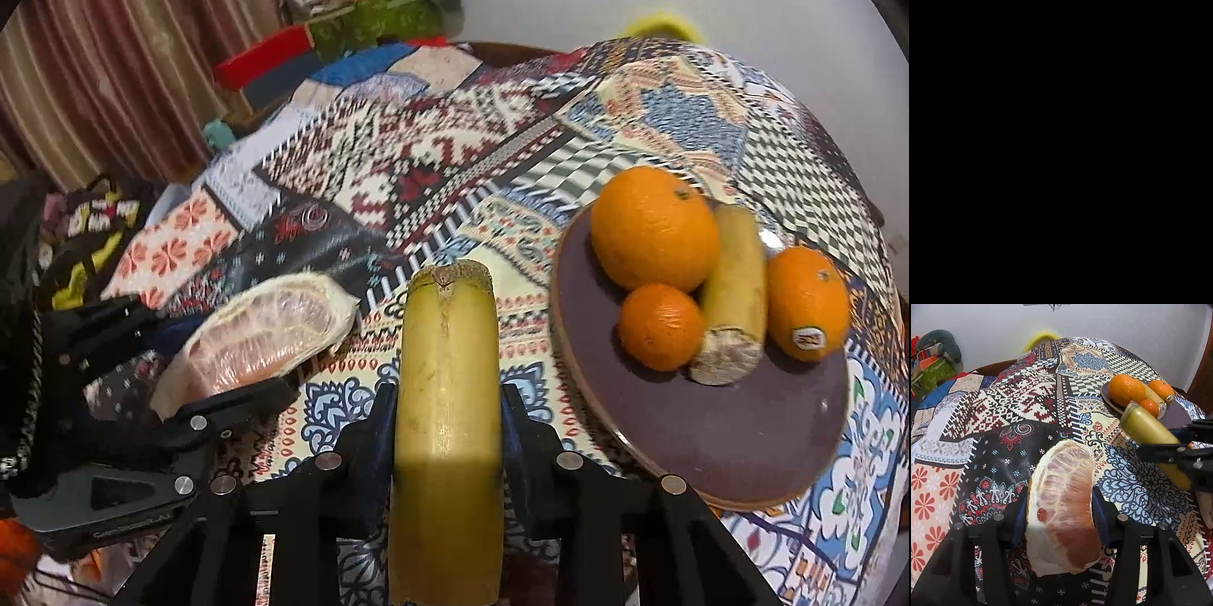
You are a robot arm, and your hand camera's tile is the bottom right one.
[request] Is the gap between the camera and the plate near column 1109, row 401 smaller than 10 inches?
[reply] Yes
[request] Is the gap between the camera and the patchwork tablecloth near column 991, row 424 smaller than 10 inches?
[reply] Yes
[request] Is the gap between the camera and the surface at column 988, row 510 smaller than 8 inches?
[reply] Yes
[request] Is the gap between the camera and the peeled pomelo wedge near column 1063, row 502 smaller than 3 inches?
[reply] No
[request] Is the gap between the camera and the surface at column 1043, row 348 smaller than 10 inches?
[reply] No
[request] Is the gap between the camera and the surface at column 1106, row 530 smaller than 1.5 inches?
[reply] No
